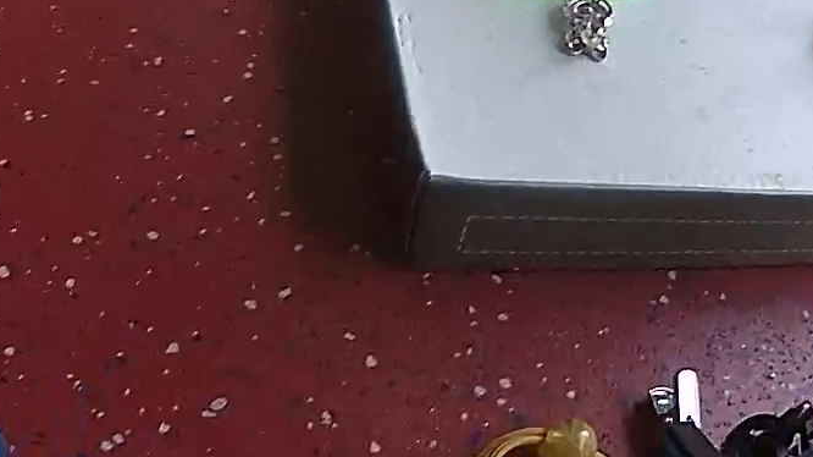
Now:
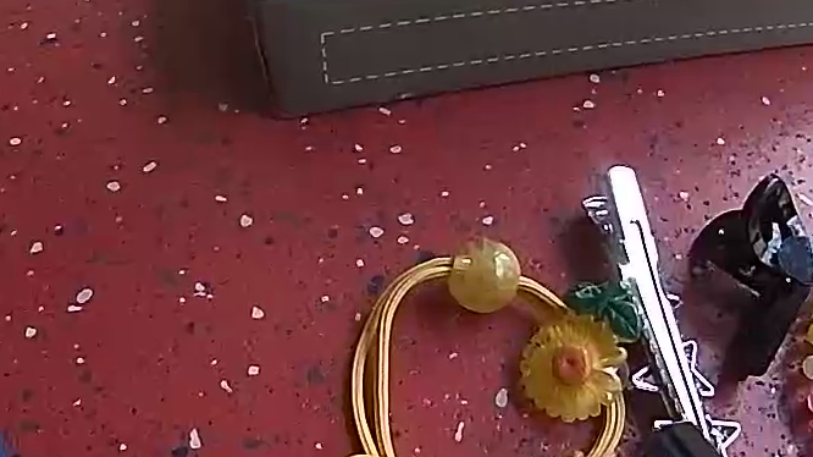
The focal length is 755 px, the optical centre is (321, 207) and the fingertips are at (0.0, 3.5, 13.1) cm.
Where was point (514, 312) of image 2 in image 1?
out of view
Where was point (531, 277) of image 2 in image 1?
[603, 453]
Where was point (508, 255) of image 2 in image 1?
[589, 434]
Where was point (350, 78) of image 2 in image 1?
[478, 251]
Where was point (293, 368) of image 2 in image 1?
out of view
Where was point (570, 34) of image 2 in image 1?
[661, 242]
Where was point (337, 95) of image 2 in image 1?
[461, 261]
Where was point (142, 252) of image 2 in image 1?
[275, 374]
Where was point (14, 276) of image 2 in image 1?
[149, 372]
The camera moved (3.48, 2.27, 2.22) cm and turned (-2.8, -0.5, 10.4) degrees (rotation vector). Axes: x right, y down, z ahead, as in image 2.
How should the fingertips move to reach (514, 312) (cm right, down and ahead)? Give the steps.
Same point in image 1: out of view, so can't triangulate
Depth by eye ≈ 14.1 cm
Right of the camera = (x - centre x) * depth / focal length = (514 - 321) * 14.1 / 755 = 3.6 cm
Down from the camera = (y - centre y) * depth / focal length = (312 - 207) * 14.1 / 755 = 2.0 cm
Offset = (right, down, depth) - fingertips = (3.6, 2.0, 14.1) - (0.0, 3.5, 13.1) = (3.6, -1.5, 1.0) cm
Between the fingers? maybe
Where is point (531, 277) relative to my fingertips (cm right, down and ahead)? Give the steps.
Same point in image 1: (603, 453)
Lens distortion: too large to triangulate
Depth by eye ≈ 14.5 cm
Right of the camera ≈ 4.2 cm
Down from the camera ≈ 1.4 cm
Offset = (right, down, depth) - fingertips = (4.2, 1.4, 14.5) - (0.0, 3.5, 13.1) = (4.2, -2.1, 1.4) cm
Between the fingers? no
